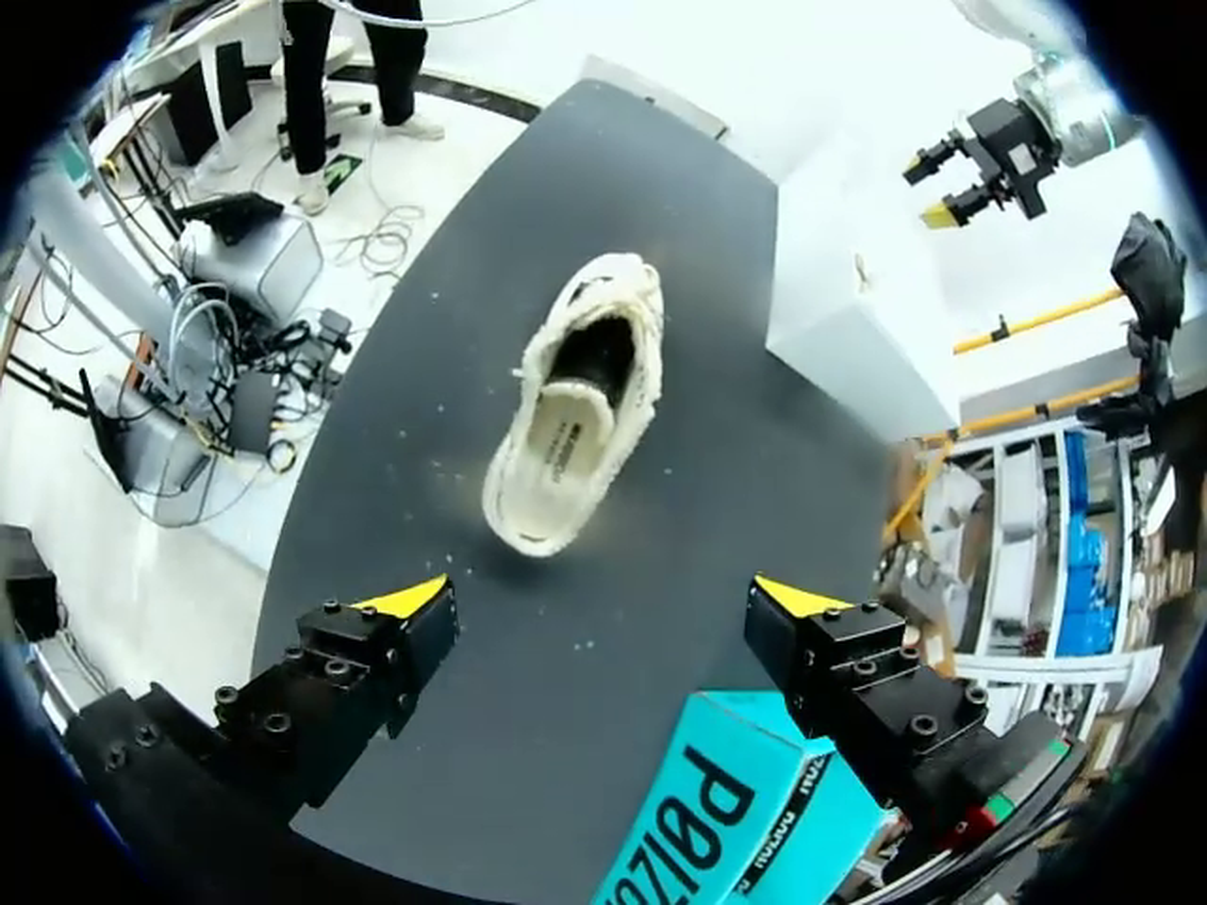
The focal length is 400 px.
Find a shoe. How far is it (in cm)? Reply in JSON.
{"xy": [593, 359], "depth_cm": 27.4}
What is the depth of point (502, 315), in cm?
32.6
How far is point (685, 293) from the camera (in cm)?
40.7
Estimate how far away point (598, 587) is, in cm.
32.0
